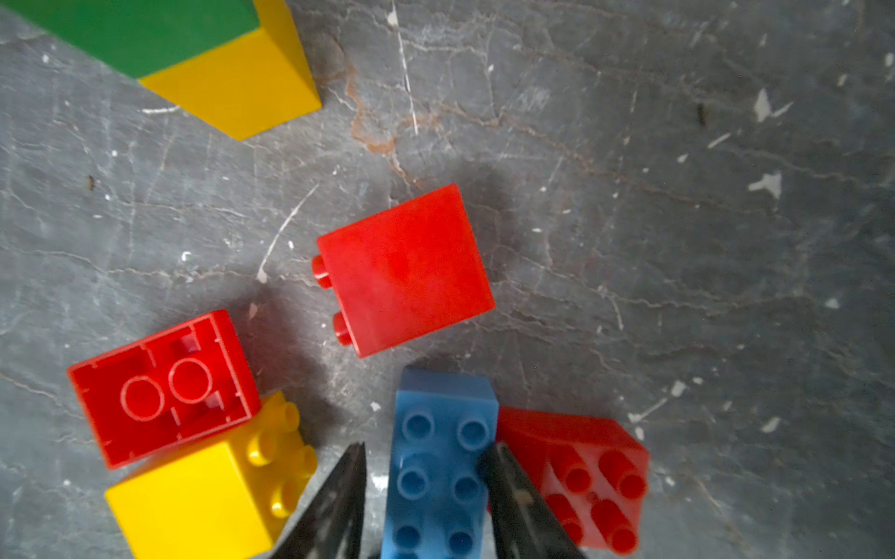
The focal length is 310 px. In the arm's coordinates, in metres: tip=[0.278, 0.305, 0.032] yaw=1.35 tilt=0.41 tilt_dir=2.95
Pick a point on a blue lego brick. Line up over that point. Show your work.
Blue lego brick: at (438, 465)
Where the gripper would land: (433, 458)
Gap right in the image ≈ 0.001 m
Gap up in the image ≈ -0.001 m
Image right, in the arm's axes = (cos(yaw), sin(yaw)) = (cos(1.35), sin(1.35)) = (0.219, 0.976)
Image up, in the arm's axes = (-sin(yaw), cos(yaw)) = (-0.976, 0.219)
Move = gap right * image right + gap up * image up = 0.001 * (0.219, 0.976) + (-0.001) * (-0.976, 0.219) = (0.001, 0.001) m
Goal = tip + move = (0.278, 0.305) + (0.001, 0.001) = (0.279, 0.306) m
Length of the move = sqrt(0.001^2 + 0.001^2) = 0.001 m
Lined up before moving (within 0.02 m)? 0.001 < 0.02, so yes
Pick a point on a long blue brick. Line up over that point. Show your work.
Long blue brick: at (436, 416)
Where the gripper would land: (433, 458)
Gap right in the image ≈ 0.000 m
Gap up in the image ≈ 0.012 m
Image right, in the arm's axes = (cos(yaw), sin(yaw)) = (cos(1.35), sin(1.35)) = (0.219, 0.976)
Image up, in the arm's axes = (-sin(yaw), cos(yaw)) = (-0.976, 0.219)
Move = gap right * image right + gap up * image up = 0.000 * (0.219, 0.976) + 0.012 * (-0.976, 0.219) = (-0.012, 0.003) m
Goal = tip + move = (0.278, 0.305) + (-0.012, 0.003) = (0.266, 0.308) m
Length of the move = sqrt((-0.012)^2 + 0.003^2) = 0.012 m
Lined up before moving (within 0.02 m)? 0.012 < 0.02, so yes
